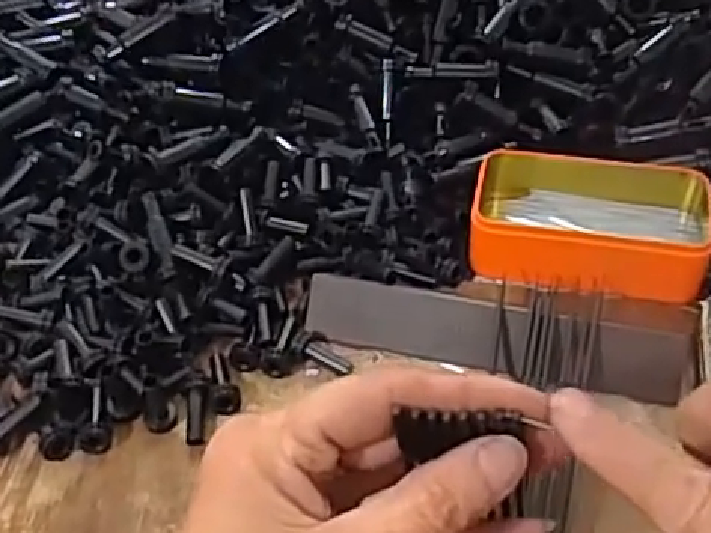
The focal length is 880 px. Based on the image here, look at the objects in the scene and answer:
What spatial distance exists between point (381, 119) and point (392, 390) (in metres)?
0.41

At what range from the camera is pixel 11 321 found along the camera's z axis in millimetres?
546

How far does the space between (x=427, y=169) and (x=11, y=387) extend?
28.8cm

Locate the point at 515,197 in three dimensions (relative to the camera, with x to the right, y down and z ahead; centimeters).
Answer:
(10.9, -4.7, 59.8)

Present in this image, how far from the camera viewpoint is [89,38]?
0.67 meters

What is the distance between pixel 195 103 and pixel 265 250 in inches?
5.05

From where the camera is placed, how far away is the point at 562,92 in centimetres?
62.9

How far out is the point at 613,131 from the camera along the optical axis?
23.49 inches

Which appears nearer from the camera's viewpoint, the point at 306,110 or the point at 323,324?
the point at 323,324

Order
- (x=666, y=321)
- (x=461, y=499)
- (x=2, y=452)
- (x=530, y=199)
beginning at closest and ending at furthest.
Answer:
(x=461, y=499) → (x=2, y=452) → (x=666, y=321) → (x=530, y=199)

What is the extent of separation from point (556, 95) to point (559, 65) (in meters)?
0.02

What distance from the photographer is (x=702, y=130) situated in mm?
589

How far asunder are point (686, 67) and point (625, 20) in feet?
0.20

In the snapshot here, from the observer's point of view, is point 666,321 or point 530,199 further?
point 530,199

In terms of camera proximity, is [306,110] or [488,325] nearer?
[488,325]

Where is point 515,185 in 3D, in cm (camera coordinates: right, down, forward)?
(10.9, -5.5, 59.8)

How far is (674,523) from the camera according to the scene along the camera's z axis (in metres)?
0.21

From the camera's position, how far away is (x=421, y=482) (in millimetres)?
242

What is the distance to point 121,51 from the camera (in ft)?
2.08

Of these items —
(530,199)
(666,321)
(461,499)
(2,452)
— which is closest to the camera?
(461,499)

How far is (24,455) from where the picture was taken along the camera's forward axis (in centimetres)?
49.5

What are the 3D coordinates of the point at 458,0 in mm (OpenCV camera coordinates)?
(78, -200, 650)

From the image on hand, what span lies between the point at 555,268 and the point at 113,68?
348 millimetres
